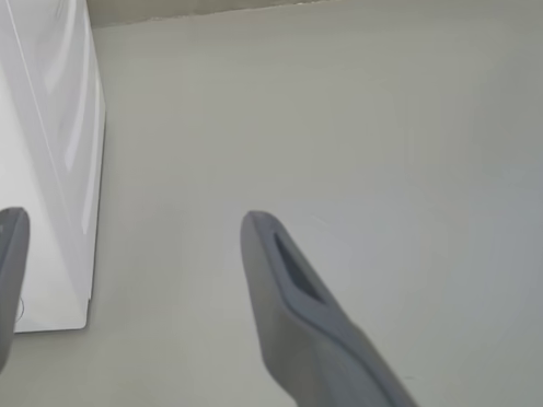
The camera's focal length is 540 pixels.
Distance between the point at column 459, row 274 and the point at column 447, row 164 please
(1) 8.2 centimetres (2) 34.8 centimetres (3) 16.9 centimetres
3

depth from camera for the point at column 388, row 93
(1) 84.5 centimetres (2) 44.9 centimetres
1

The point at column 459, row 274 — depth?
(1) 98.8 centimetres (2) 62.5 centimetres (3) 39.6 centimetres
2

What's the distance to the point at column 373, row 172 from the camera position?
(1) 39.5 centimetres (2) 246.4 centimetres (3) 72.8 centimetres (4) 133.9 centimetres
3

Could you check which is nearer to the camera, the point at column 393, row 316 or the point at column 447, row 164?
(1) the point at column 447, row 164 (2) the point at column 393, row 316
2

